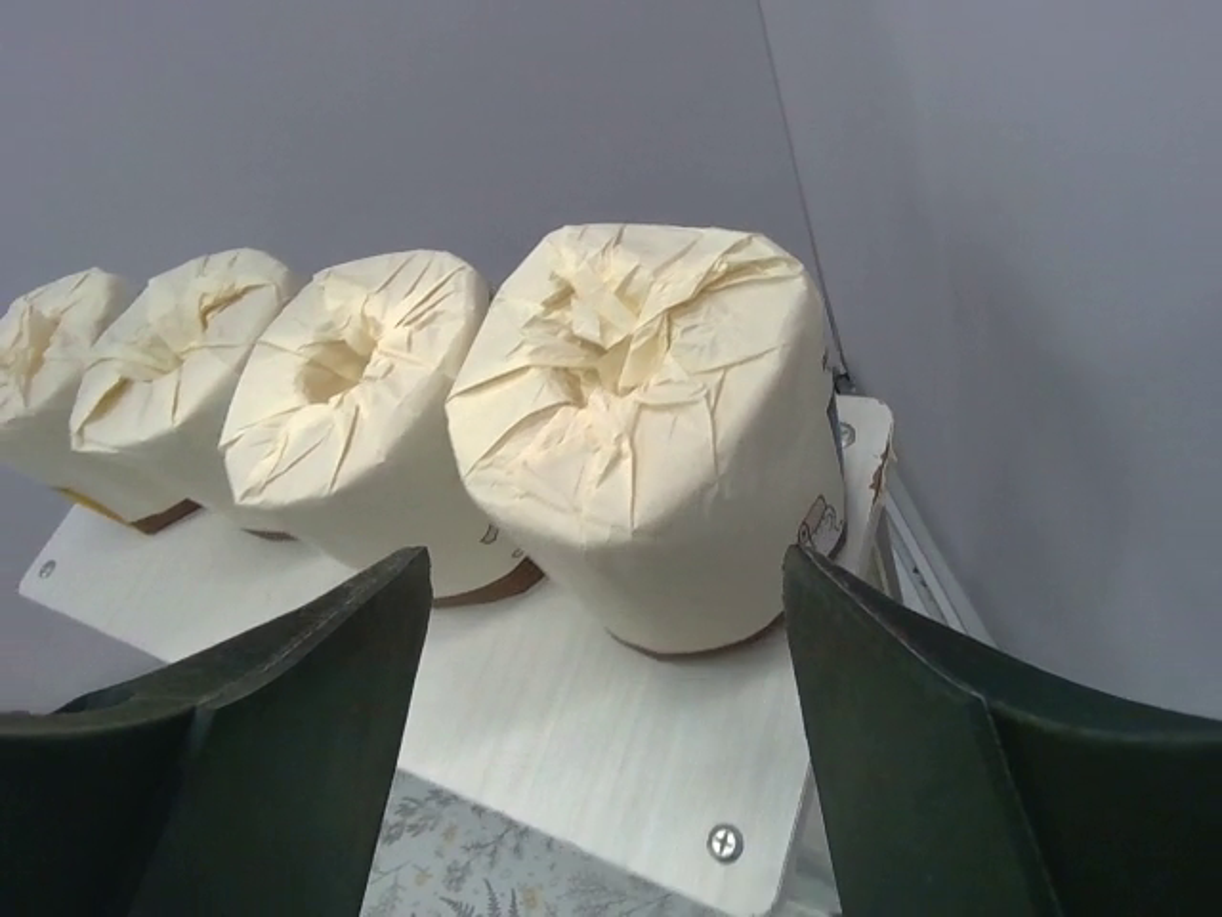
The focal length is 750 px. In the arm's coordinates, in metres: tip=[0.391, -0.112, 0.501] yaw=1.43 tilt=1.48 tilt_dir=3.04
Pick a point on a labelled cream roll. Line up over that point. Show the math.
Labelled cream roll: pixel (642, 392)
Spot straight below the gripper: (761, 735)
Gap right in the picture ≈ 0.000 m
Gap up in the picture ≈ 0.065 m
Picture right, in the arm's axes = (cos(yaw), sin(yaw)) = (cos(1.43), sin(1.43)) = (0.140, 0.990)
Picture up, in the arm's axes = (-sin(yaw), cos(yaw)) = (-0.990, 0.140)
Move = gap right · picture right + gap up · picture up = 0.000 · (0.140, 0.990) + 0.065 · (-0.990, 0.140) = (-0.064, 0.009) m
Target = tip + move = (0.391, -0.112) + (-0.064, 0.009) = (0.327, -0.103) m
Distance to move = √((-0.064)² + 0.009²) = 0.065 m
Lined up before moving (within 0.02 m)? 0.065 ≥ 0.02, so no
